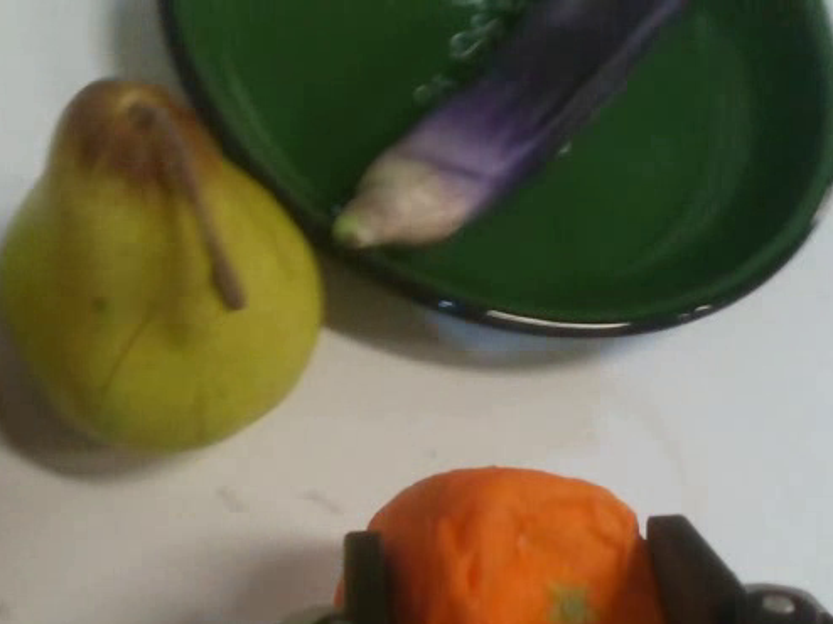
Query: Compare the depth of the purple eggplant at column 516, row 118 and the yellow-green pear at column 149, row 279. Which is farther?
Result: The purple eggplant.
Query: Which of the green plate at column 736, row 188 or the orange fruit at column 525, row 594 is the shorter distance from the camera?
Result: The orange fruit.
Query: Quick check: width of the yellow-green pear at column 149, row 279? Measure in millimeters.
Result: 70 mm.
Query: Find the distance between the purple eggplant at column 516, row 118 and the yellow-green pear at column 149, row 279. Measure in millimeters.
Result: 131 mm.
